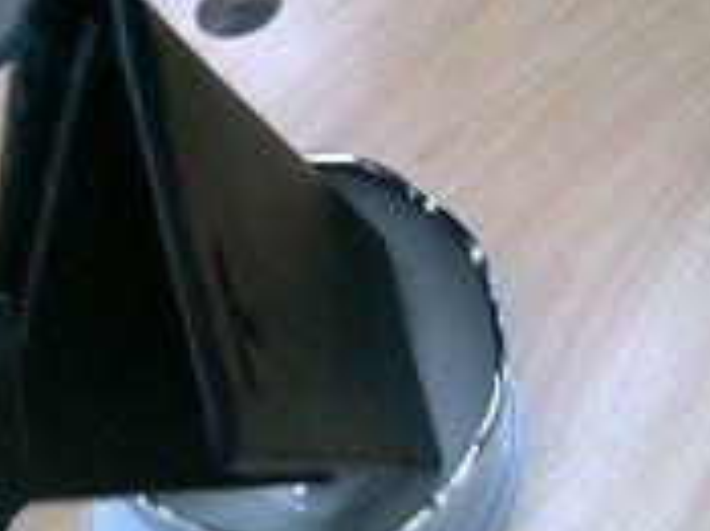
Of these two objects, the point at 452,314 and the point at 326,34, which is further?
the point at 326,34

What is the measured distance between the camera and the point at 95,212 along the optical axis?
16.1cm

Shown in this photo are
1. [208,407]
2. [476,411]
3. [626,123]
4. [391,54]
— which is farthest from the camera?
[391,54]

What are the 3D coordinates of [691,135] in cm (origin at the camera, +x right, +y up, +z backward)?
(14.9, 5.8, -40.2)

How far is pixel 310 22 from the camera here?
478mm

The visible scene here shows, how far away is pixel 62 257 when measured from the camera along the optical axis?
0.508 feet

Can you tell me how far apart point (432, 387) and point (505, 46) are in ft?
0.698

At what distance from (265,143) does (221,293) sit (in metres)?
0.071

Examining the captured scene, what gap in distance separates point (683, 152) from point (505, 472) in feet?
0.576

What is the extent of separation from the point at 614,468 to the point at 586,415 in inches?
0.88

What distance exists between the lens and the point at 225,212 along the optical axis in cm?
16.5

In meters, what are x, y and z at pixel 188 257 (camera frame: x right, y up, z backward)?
(-0.027, 0.001, -0.139)

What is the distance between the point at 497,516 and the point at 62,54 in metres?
0.221

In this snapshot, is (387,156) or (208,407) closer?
(208,407)

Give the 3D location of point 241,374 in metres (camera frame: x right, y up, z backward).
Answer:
(-0.019, -0.018, -0.145)

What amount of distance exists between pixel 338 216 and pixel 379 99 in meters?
0.188

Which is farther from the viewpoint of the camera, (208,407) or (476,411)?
(476,411)

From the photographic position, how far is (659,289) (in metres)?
0.361

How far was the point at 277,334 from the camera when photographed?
0.172m

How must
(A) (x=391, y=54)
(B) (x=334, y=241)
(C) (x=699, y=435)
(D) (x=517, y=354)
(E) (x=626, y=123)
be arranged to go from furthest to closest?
(A) (x=391, y=54)
(E) (x=626, y=123)
(D) (x=517, y=354)
(C) (x=699, y=435)
(B) (x=334, y=241)

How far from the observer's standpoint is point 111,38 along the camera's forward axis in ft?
0.499

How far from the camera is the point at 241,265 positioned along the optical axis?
164mm

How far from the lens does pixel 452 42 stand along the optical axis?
1.491 ft
